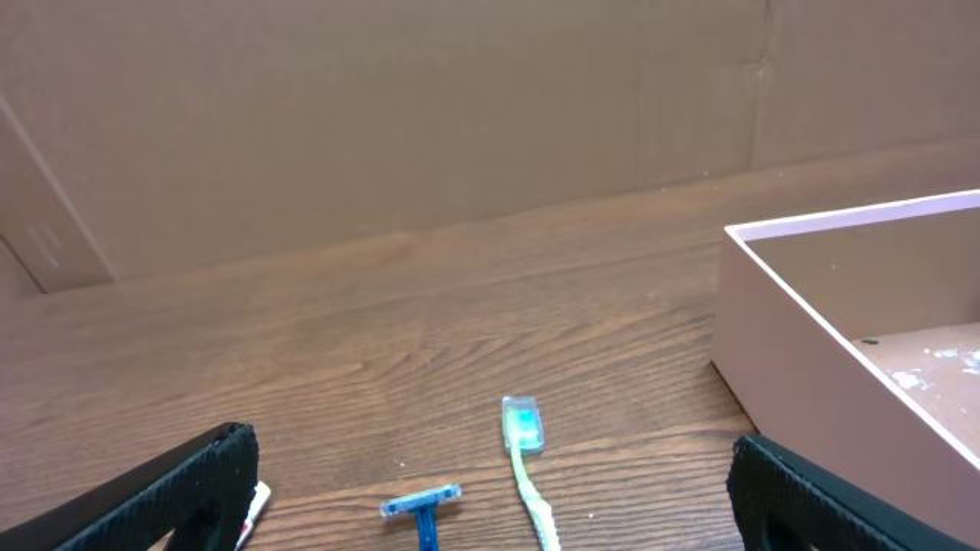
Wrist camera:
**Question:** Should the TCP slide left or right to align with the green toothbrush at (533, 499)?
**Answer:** Right.

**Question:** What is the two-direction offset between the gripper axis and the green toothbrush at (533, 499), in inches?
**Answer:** Right 0.9 inches, down 5.9 inches.

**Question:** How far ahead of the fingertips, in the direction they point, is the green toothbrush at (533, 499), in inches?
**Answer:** 4.5 inches.

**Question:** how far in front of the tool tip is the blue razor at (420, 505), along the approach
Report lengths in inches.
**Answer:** 4.3 inches.

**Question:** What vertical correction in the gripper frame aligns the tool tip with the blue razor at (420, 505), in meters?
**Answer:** Down 0.151 meters.

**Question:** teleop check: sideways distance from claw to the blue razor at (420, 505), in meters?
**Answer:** Left 0.037 meters.

